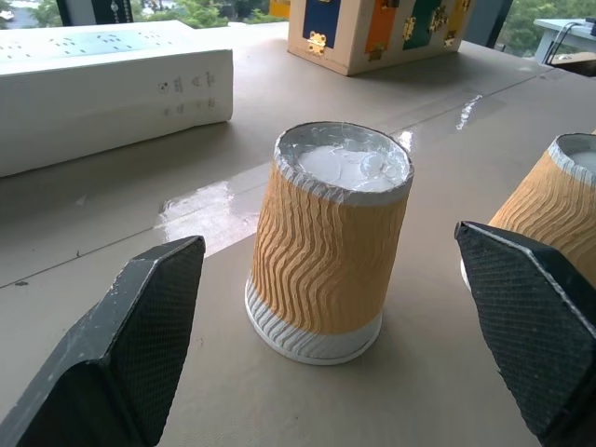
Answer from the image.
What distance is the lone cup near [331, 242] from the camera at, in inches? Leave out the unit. 5.0
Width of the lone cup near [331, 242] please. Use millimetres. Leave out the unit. 55
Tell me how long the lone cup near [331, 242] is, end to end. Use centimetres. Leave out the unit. 10.3
